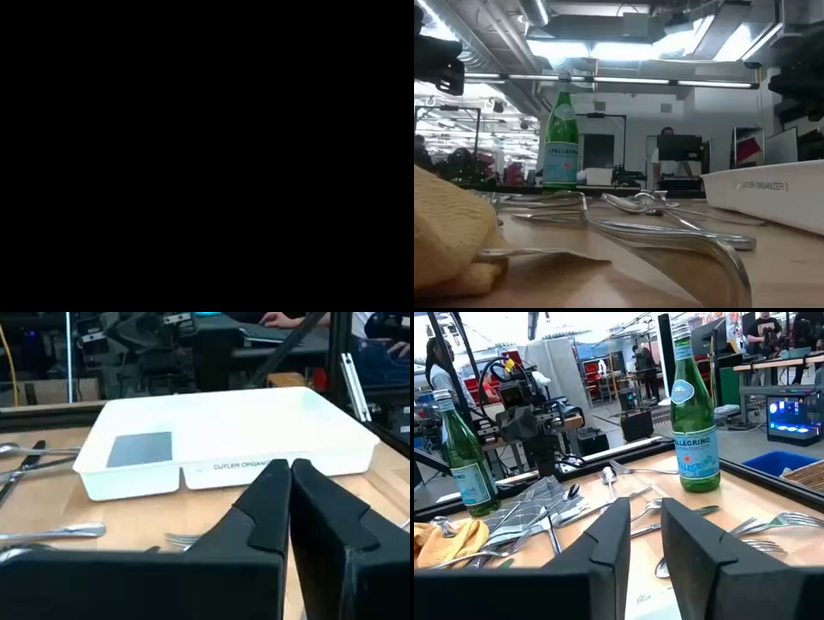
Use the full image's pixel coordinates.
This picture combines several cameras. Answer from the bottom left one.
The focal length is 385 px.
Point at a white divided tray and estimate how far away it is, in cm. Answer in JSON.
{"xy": [229, 437], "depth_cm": 64.7}
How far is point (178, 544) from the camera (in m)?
0.375
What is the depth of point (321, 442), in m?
0.593
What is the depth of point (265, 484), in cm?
8.7
